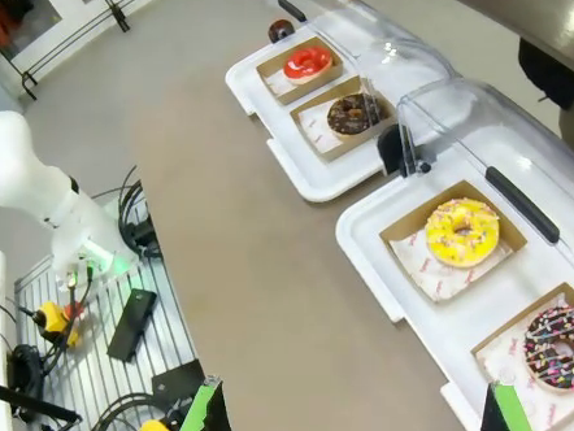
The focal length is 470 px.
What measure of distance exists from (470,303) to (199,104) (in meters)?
0.70

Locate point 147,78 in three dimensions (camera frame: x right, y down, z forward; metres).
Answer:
(-0.909, -0.893, 2.896)

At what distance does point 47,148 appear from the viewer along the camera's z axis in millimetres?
2932

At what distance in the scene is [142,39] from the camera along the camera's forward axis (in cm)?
332.1

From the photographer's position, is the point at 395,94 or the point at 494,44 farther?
the point at 494,44

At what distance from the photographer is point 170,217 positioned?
0.82 metres

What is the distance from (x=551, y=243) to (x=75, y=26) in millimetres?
4220

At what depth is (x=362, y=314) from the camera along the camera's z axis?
580 millimetres

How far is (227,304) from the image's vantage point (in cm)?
66.7

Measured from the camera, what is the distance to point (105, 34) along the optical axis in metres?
3.72

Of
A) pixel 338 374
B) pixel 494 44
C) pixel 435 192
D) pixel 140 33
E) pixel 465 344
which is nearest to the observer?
pixel 465 344

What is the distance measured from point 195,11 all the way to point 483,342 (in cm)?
336.1

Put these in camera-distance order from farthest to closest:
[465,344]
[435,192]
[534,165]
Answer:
[435,192] → [465,344] → [534,165]

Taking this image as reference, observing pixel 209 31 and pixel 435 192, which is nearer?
pixel 435 192

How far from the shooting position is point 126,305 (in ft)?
2.99

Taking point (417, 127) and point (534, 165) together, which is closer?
point (534, 165)

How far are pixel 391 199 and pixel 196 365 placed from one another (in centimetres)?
43.7

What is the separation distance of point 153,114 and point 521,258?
826 millimetres

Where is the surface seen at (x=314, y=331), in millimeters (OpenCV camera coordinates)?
(35, 149, 593)

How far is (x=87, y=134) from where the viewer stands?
2793 mm

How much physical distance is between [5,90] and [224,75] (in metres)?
3.20

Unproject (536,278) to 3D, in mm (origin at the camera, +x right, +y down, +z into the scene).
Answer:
(298, 71, 506)

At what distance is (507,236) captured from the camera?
0.54 meters
